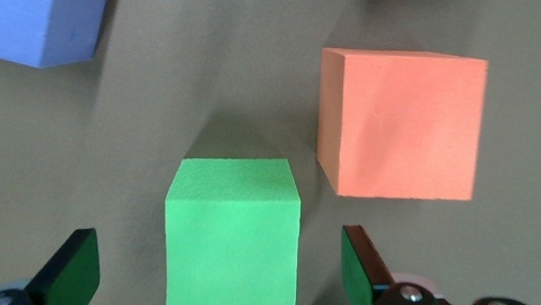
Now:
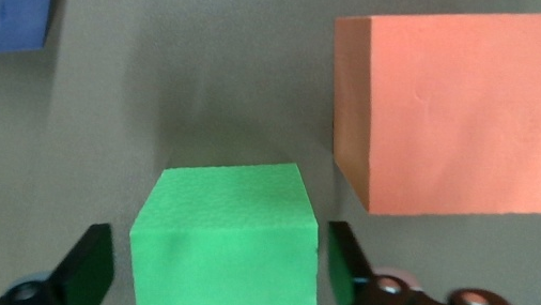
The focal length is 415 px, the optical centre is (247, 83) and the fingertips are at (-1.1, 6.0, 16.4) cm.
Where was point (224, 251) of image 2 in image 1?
[231, 217]
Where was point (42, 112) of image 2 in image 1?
[88, 109]
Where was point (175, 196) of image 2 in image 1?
[195, 178]
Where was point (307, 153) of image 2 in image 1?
[296, 151]
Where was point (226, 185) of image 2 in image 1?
[232, 172]
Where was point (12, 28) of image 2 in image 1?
[77, 45]
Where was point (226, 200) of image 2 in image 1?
[233, 183]
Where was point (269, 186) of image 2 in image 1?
[266, 174]
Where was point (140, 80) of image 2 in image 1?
[168, 88]
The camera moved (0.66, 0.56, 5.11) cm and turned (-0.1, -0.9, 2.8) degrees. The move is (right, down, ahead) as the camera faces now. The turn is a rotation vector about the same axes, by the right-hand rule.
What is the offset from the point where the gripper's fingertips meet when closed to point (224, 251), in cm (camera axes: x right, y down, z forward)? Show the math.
Same point in image 1: (231, 217)
Lens distortion: small
With the camera's turn undone = (231, 217) rotated by (0.1, 0.9, -2.8) degrees = (244, 217)
Disparity in y = 217 − 251 = -34 px
Pixels from centre = 217 − 83 = 134 px
Depth = (focal length × move down − pixels from centre × move ahead) / disparity = (415 × 0.56 − 134 × 5.11) / (-34) = (232.4 − 684.74) / (-34) = -452.34 / (-34) = 13.3 cm
Right of the camera = (x − centre x) × depth / focal length = (224 − 247) × 13.3 / 415 = -0.7 cm
Down from the camera = (y − centre y) × depth / focal length = (251 − 83) × 13.3 / 415 = 5.4 cm
From the fingertips = (right, down, depth) − fingertips = (-0.7, 5.4, 13.3) − (-1.1, 6.0, 16.4) = (0.4, -0.6, -3.1) cm
Between the fingers? maybe
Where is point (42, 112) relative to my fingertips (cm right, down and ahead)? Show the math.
Same point in image 1: (88, 109)
Lens distortion: small
With the camera's turn undone = (88, 109) rotated by (0.1, 0.9, -2.8) degrees = (97, 116)
Disparity in x = 97 − 42 = 55 px
Pixels from centre = 97 − 247 = -150 px
Depth = (focal length × move right − pixels from centre × move ahead) / disparity = (415 × 0.66 − (-150) × 5.11) / 55 = (273.9 − (-766.5)) / 55 = 1040.4 / 55 = 18.9 cm
Right of the camera = (x − centre x) × depth / focal length = (42 − 247) × 18.9 / 415 = -9.3 cm
Down from the camera = (y − centre y) × depth / focal length = (112 − 83) × 18.9 / 415 = 1.3 cm
From the fingertips = (right, down, depth) − fingertips = (-9.3, 1.3, 18.9) − (-1.1, 6.0, 16.4) = (-8.2, -4.7, 2.5) cm
Between the fingers? no
